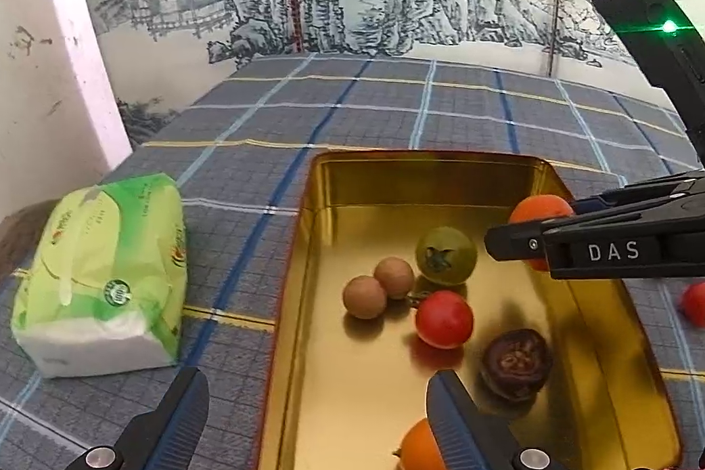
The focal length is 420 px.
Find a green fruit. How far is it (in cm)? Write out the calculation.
Location: (446, 250)
Endpoints: (431, 285), (459, 229)
Size in the image = sqrt((459 - 431)^2 + (285 - 229)^2) = 63 px
Real size ≈ 3.7 cm
Distance = focal length * real size / size in the image = 420 * 3.7 / 63 = 24.7 cm
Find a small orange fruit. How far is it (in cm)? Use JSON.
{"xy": [424, 458], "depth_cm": 14.7}
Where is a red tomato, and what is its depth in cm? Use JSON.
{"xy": [444, 319], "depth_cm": 20.4}
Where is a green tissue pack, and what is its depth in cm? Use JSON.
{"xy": [105, 274], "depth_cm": 21.1}
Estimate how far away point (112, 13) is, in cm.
72.9
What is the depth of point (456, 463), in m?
0.086
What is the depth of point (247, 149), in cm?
41.0
